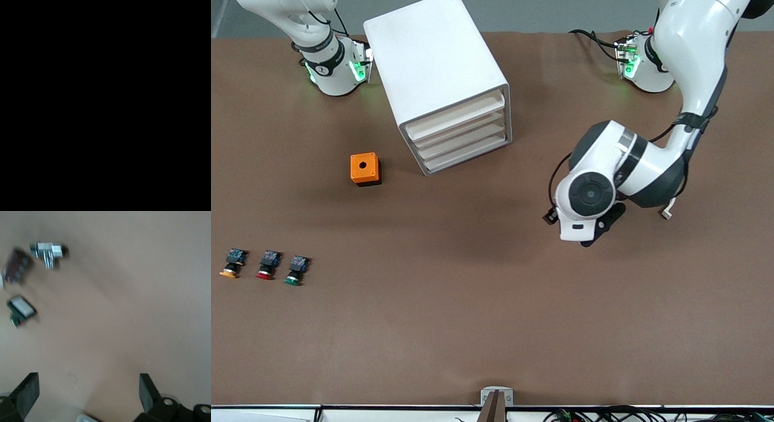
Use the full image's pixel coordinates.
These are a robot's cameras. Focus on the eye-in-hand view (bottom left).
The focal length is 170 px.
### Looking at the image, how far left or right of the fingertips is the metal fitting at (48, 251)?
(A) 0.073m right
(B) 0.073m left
B

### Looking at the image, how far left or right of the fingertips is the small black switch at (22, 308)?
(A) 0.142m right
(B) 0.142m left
B

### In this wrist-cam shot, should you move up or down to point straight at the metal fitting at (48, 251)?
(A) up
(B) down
A

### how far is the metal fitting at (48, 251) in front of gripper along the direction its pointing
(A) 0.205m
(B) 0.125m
B

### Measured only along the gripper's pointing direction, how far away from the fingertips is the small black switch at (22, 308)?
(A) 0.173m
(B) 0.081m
A

